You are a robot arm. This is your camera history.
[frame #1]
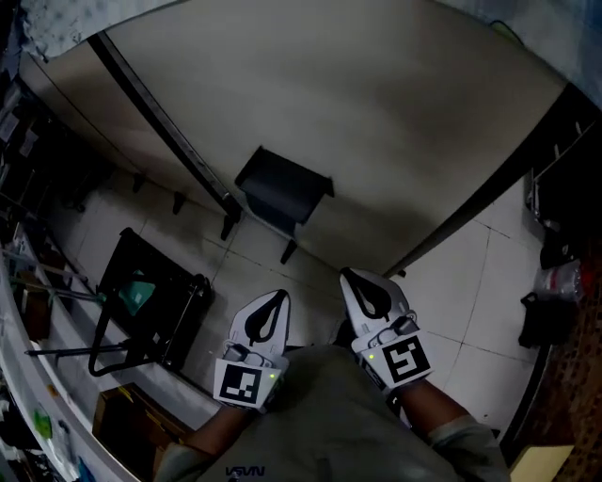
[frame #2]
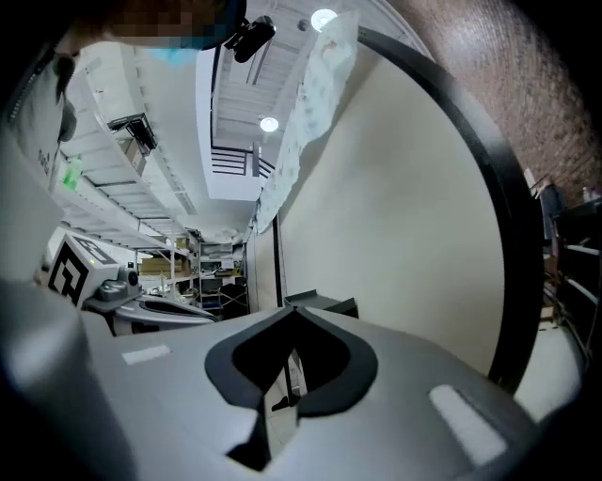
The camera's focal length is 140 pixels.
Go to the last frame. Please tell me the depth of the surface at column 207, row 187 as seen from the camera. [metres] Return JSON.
{"answer_m": 2.119}
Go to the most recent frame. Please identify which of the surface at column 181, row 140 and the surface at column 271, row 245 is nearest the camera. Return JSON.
{"answer": "surface at column 271, row 245"}
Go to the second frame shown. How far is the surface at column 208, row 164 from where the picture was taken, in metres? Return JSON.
{"answer_m": 2.036}
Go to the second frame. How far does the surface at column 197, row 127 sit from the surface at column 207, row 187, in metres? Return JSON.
{"answer_m": 1.223}
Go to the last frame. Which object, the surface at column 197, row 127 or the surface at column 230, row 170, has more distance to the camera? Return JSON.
{"answer": "surface at column 230, row 170"}
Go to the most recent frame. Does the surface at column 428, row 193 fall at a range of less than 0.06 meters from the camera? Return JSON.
{"answer": false}
